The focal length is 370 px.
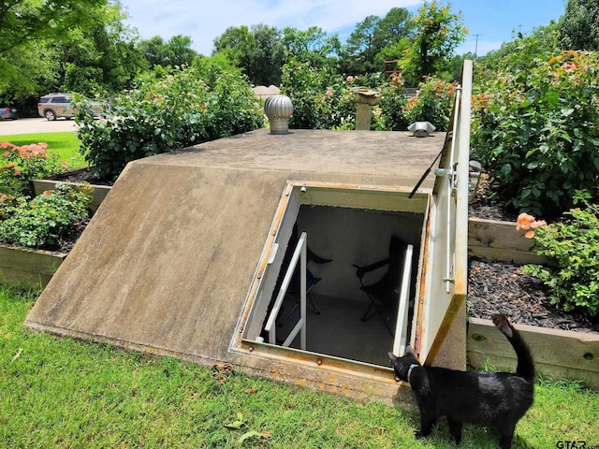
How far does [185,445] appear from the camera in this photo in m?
2.07

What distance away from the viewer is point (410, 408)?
2211 millimetres

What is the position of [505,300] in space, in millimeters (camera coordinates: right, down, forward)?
(1707, 631, 3031)

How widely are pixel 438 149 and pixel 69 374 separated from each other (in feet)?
17.2

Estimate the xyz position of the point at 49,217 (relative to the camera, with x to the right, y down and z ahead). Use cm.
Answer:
(-275, -8, 403)

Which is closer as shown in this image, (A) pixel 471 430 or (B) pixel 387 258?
(A) pixel 471 430

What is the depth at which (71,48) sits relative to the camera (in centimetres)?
2839

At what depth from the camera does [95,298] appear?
3.12 meters

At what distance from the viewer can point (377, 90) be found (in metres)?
9.33

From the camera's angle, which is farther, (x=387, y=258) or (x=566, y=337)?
(x=387, y=258)

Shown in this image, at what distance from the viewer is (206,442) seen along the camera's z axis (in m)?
2.08

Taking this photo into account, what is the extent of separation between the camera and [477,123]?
4.86 meters

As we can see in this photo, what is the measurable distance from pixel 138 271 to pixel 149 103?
2.94 meters

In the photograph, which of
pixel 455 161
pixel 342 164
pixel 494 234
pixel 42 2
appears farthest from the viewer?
pixel 42 2

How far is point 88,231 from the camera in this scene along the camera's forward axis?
3631 mm

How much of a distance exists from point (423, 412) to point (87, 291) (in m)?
2.82

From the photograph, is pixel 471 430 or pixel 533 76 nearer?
pixel 471 430

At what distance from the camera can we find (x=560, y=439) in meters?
2.10

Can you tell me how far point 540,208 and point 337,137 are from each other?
3872 mm

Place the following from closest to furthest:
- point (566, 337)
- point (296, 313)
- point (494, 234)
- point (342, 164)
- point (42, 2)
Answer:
point (566, 337) < point (494, 234) < point (342, 164) < point (296, 313) < point (42, 2)

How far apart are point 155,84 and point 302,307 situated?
4101 millimetres

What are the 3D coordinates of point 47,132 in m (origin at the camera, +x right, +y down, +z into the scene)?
(-11.67, -4.27, 16.95)

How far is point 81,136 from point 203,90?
96.5 inches
